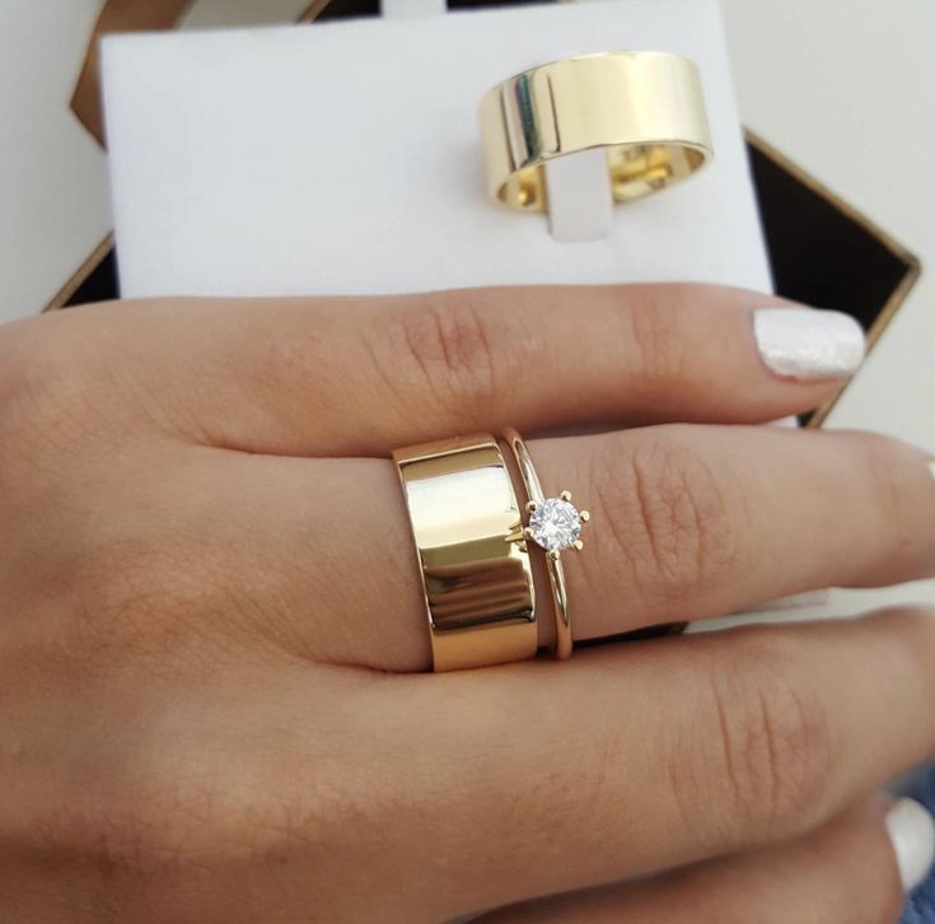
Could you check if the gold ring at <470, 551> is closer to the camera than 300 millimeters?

yes

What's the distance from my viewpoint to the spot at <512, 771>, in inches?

Roughly 5.2 inches.

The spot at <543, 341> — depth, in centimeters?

It's roughly 14.2 centimeters from the lens.

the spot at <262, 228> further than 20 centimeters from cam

no

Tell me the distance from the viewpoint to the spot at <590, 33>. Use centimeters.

About 15.2 centimeters from the camera.

